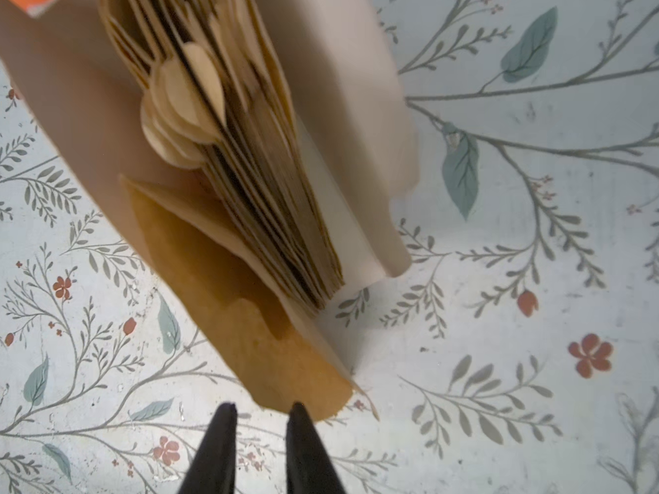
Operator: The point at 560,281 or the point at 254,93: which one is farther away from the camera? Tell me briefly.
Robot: the point at 560,281
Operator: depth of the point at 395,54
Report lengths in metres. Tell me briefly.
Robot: I'd estimate 0.159 m.
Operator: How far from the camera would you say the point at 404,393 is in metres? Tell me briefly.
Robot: I'd say 0.172 m.
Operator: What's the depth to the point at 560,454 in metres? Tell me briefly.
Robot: 0.173 m from the camera.
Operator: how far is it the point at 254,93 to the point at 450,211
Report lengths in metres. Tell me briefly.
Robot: I'd say 0.118 m.
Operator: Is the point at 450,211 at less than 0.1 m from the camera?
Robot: nope
